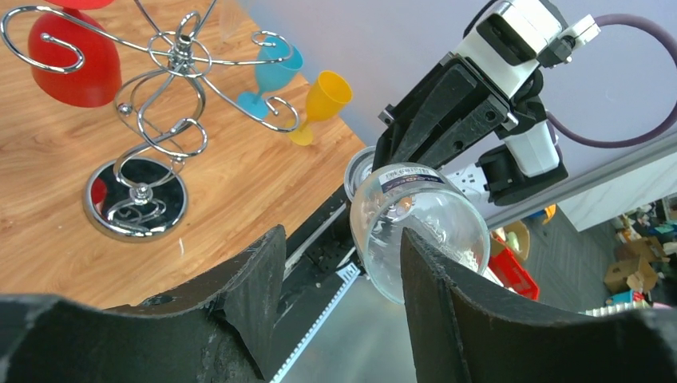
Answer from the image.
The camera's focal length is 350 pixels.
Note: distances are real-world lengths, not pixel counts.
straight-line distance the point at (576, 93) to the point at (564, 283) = 2.92 meters.
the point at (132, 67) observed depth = 0.66 meters.
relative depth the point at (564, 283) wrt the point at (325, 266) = 2.30 meters.
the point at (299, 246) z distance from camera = 0.69 meters.
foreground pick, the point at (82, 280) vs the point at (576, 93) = The point at (82, 280).
